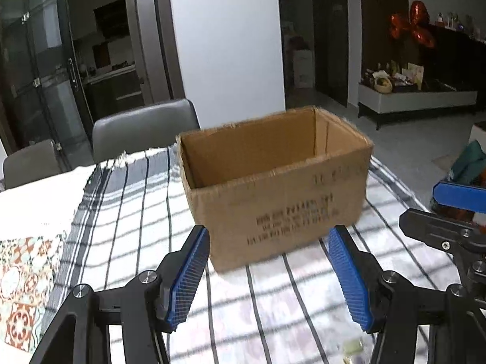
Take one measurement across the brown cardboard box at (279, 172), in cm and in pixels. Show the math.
Real size ≈ 20.4 cm
Edges: (267, 116), (296, 247)
Apparent size = √((296 - 267)² + (247 - 116)²) = 134 px
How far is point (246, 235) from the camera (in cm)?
29.0
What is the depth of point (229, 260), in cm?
30.5
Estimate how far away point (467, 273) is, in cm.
7.6
